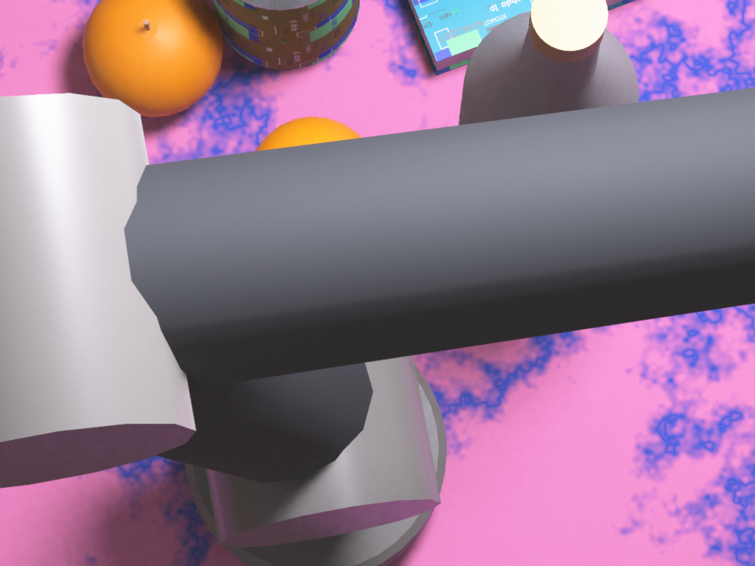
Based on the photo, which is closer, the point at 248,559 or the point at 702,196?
the point at 702,196

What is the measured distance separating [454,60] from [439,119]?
0.100 ft

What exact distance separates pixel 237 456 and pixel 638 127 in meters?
0.23

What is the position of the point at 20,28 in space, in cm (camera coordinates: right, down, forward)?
(-18.0, -12.9, 136.7)

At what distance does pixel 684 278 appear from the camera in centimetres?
88.3

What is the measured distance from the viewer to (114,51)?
1304 mm

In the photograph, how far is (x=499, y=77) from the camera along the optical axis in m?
1.14

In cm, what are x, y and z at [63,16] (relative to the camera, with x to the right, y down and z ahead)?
(-15.9, -13.5, 136.9)

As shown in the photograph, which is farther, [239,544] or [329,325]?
[239,544]

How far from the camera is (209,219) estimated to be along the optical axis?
0.83 metres

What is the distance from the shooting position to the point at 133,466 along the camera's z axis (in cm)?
132.3

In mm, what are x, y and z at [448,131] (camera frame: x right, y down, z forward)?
(23, -49, 879)

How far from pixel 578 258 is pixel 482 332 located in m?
0.04

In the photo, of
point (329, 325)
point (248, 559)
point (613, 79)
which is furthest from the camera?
point (248, 559)

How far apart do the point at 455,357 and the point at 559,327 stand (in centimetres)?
44.8

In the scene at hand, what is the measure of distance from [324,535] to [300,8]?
0.25m

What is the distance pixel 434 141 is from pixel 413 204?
29 mm

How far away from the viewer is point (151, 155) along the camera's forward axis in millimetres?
1354

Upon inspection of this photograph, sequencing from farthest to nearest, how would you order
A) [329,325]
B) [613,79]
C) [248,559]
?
1. [248,559]
2. [613,79]
3. [329,325]

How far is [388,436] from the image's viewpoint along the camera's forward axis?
112.1 centimetres

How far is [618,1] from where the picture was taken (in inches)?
53.87

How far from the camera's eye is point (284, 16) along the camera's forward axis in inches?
49.97

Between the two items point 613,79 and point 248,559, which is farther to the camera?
point 248,559
